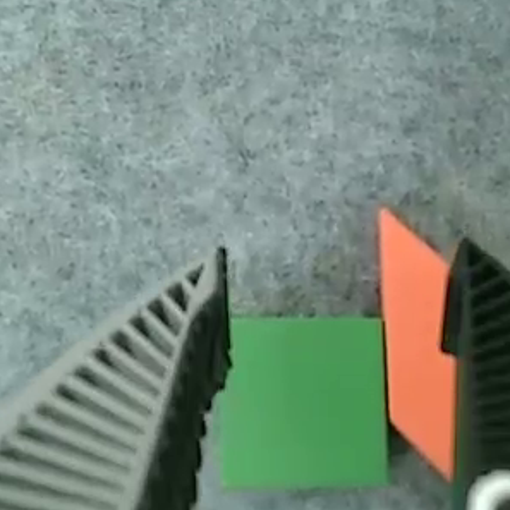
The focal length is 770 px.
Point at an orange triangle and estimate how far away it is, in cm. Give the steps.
Pixel: (412, 268)
Endpoints: (410, 230), (426, 458)
Span in pixels = sqrt((426 - 410)^2 + (458 - 230)^2) = 229 px
Real span: about 4.9 cm
Depth = focal length * real span / span in pixels = 770 * 4.9 / 229 = 16.5 cm
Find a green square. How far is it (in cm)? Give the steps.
Pixel: (303, 400)
Endpoints: (303, 318), (303, 486)
Span in pixels = 486 - 318 = 168 px
Real span: about 3.4 cm
Depth = focal length * real span / span in pixels = 770 * 3.4 / 168 = 15.6 cm
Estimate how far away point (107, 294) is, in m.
0.179
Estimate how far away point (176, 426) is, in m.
0.094
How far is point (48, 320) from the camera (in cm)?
17.7
